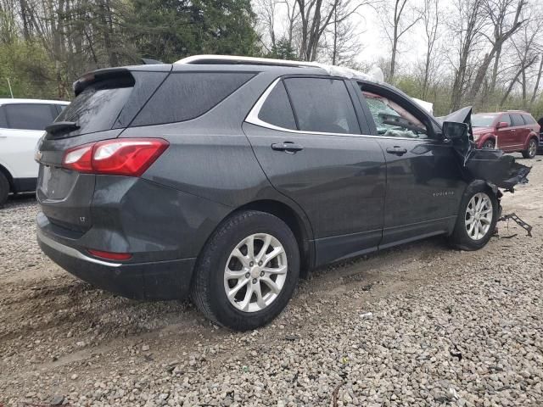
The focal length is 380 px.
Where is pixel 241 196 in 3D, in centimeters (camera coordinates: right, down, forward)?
(-19, -5, 240)

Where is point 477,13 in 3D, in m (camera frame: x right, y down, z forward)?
(13.26, -12.22, 24.72)

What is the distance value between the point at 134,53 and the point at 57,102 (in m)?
11.2

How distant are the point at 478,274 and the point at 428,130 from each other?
1.45 metres

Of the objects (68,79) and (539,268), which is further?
(68,79)

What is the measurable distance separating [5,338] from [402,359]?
100 inches

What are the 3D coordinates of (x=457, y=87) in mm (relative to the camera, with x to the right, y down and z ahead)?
(12602, -7837, 25953)

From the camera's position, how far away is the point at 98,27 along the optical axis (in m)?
16.8

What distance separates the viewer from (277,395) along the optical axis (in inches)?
80.0

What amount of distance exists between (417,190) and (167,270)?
2374mm

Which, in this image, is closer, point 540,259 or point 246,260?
point 246,260

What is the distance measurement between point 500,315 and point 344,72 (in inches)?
88.1

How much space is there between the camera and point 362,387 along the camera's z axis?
2086mm

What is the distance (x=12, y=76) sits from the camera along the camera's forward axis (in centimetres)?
1658

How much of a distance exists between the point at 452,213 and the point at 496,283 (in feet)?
2.79

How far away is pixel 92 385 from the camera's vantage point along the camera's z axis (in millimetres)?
2100

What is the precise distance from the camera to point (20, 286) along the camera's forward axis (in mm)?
3311

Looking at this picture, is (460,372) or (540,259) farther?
(540,259)

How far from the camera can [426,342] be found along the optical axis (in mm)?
2477

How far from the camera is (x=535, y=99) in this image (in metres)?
28.4

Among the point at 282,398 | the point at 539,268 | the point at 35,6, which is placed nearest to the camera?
the point at 282,398

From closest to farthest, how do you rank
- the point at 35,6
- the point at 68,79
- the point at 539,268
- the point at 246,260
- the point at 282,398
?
the point at 282,398, the point at 246,260, the point at 539,268, the point at 68,79, the point at 35,6

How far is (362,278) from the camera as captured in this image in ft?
11.5
